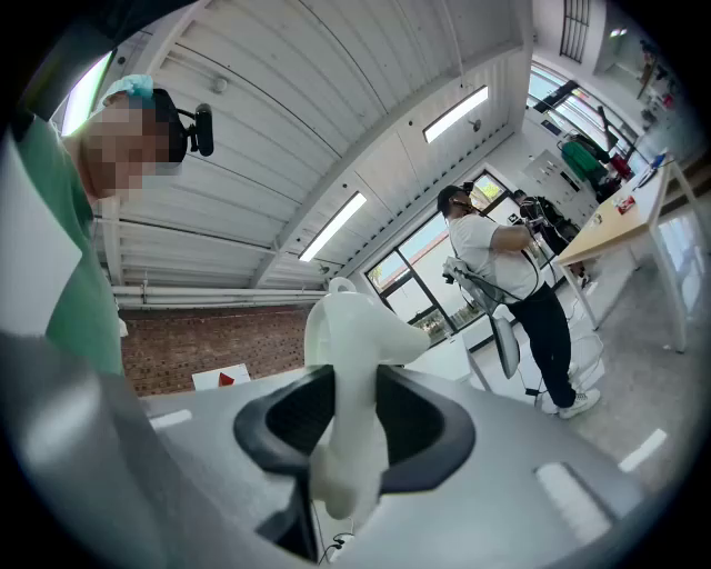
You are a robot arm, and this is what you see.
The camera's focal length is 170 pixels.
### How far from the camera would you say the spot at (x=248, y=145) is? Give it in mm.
Approx. 1038 mm.

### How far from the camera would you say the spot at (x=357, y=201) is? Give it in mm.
Approx. 1843 mm.

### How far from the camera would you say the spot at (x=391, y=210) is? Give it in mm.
Approx. 2941 mm.

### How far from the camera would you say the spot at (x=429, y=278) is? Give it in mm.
Approx. 3186 mm.

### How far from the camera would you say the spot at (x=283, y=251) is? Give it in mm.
Approx. 2122 mm.

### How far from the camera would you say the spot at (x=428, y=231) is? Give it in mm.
Approx. 3199 mm.

